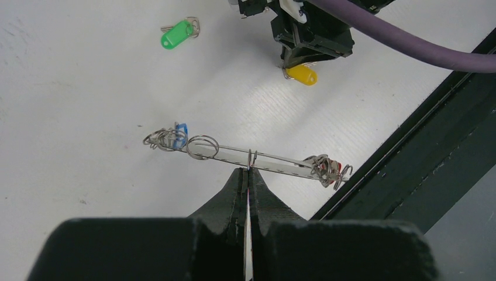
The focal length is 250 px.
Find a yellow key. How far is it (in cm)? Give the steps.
Location: (298, 72)
Edges: (291, 68), (316, 81)
Apparent size = √((316 - 291)² + (81 - 68)²) = 28 px
Physical size ≈ 4.3 cm
Depth = focal length × physical size / apparent size = 250 × 4.3 / 28 = 38.4 cm
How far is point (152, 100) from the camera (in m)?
0.356
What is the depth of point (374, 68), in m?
0.376
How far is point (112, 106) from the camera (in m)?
0.353
